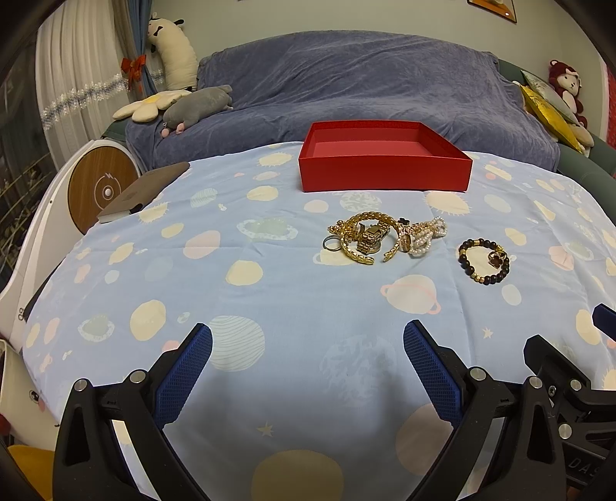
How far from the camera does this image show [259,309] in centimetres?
18.2

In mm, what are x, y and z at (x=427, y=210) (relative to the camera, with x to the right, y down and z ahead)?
(142, -58, 258)

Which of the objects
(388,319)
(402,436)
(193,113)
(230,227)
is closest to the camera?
(402,436)

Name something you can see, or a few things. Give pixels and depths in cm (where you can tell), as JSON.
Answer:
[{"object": "blue-grey cover", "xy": [366, 89], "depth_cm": 96.8}, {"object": "small ring", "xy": [330, 244]}, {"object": "light blue tablecloth", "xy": [270, 293], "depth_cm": 19.3}, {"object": "pearl bracelet", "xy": [426, 235]}, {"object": "red box", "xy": [385, 170], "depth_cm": 27.8}]

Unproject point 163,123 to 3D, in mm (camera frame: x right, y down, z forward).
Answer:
(-767, -715, 934)

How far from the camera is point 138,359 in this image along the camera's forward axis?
150mm

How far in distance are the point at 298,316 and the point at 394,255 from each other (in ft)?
0.341

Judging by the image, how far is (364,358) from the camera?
0.470 ft

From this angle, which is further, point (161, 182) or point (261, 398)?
point (161, 182)

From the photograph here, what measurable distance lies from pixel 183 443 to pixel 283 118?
996 millimetres

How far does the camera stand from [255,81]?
1137 mm

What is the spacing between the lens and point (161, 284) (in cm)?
21.4

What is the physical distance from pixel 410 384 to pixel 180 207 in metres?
0.374

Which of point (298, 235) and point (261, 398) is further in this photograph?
point (298, 235)

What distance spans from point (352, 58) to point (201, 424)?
147.1cm

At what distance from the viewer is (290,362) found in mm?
148

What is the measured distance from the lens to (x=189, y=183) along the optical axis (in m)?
0.402

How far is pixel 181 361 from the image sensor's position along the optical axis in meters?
0.077
